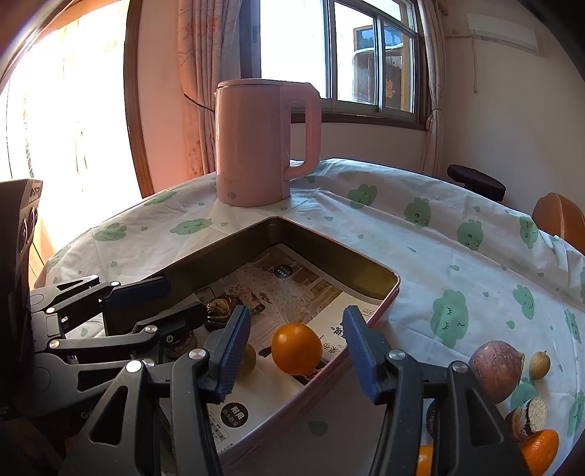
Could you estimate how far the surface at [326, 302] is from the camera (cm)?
19.8 cm or so.
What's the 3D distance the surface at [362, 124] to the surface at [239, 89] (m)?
About 1.351 m apart.
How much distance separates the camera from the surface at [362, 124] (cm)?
132.3 cm or so.
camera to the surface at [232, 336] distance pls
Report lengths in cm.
About 9.0 cm.
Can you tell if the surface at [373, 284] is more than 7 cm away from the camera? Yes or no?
yes
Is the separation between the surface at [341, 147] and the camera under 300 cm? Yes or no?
yes
